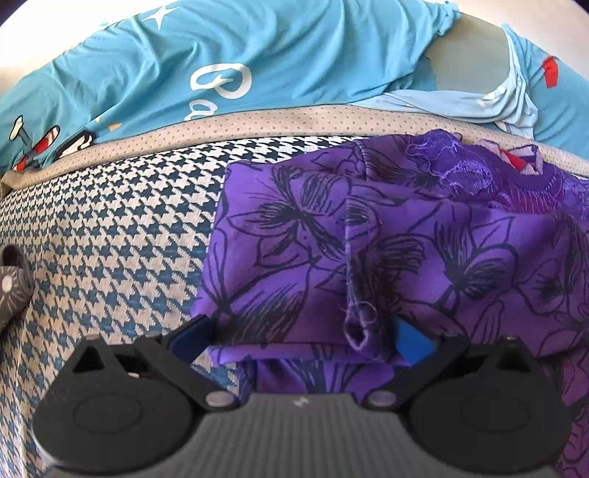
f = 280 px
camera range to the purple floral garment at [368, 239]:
5.7 inches.
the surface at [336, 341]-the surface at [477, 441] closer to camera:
The surface at [477, 441].
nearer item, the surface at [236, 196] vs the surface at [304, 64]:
The surface at [236, 196].
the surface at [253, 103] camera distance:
10.7 inches.
